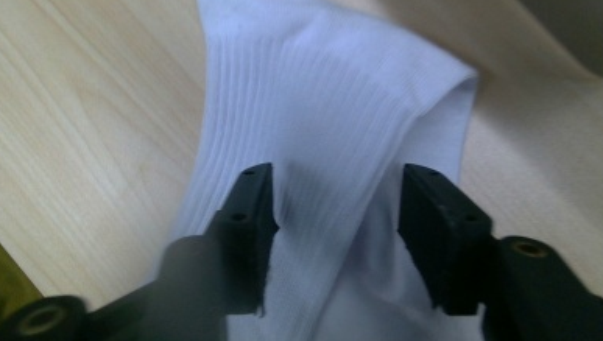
The sock located at (329,114) is at a depth of 9.5 cm.
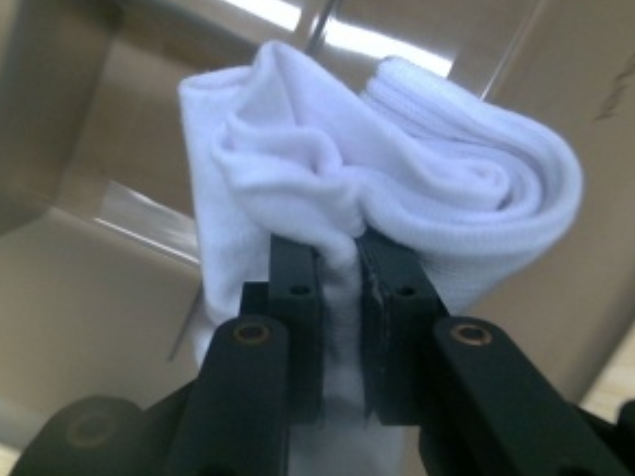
The spot at (51,195) is at a depth of 15.2 cm.
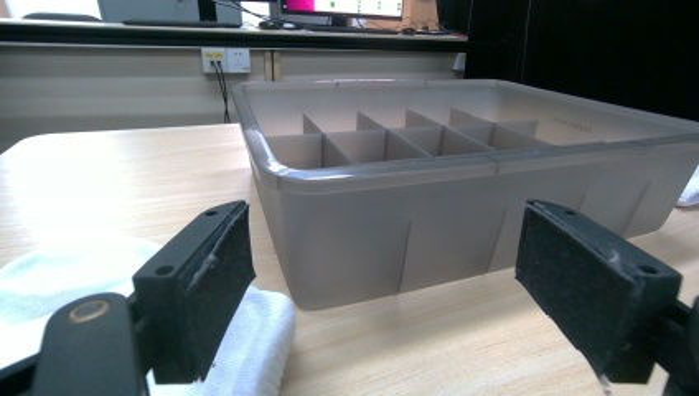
The bin wall located at (371,223) is at a depth of 16.3 cm.
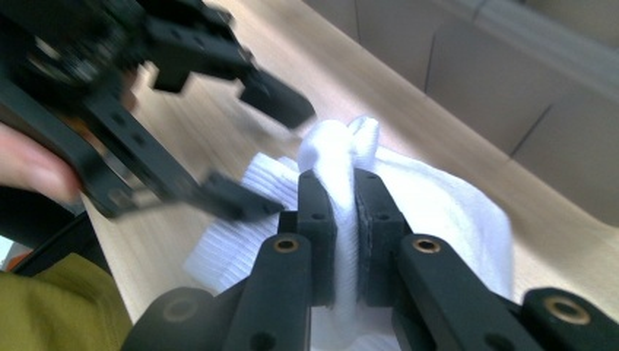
The spot at (530,247) is at a depth of 14.5 cm.
